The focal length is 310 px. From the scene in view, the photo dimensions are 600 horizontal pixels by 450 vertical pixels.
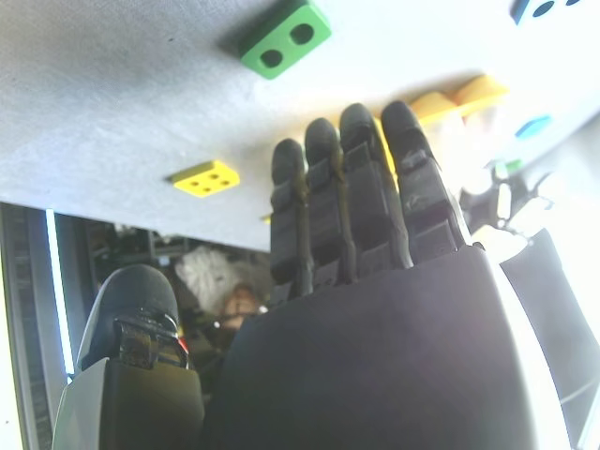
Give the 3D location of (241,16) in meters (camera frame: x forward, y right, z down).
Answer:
(0.134, -0.035, -0.097)

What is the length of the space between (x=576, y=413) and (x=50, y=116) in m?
0.727

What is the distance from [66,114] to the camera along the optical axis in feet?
0.504

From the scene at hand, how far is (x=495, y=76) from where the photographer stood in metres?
0.239

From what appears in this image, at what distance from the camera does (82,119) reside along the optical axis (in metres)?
0.160

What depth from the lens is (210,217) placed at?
0.343m

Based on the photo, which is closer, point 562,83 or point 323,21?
point 323,21

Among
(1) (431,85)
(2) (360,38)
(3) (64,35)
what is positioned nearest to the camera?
(3) (64,35)

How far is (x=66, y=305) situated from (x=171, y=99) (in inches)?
14.91

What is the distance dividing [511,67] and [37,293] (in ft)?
1.788

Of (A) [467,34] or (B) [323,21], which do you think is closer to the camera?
(B) [323,21]

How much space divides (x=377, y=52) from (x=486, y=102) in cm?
9.6

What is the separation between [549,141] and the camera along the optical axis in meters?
0.442

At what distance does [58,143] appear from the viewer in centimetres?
17.1

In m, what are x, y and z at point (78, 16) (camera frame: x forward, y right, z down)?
(0.112, -0.091, -0.084)

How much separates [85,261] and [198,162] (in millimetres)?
345

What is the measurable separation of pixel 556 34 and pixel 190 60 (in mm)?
243

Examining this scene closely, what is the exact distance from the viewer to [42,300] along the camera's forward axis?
0.371 metres

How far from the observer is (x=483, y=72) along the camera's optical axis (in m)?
0.231

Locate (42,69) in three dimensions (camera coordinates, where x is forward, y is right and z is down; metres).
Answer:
(0.127, -0.118, -0.072)

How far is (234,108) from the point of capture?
18.8cm

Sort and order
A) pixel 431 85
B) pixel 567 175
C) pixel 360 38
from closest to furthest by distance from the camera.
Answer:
pixel 360 38, pixel 431 85, pixel 567 175

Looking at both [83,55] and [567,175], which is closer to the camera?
[83,55]
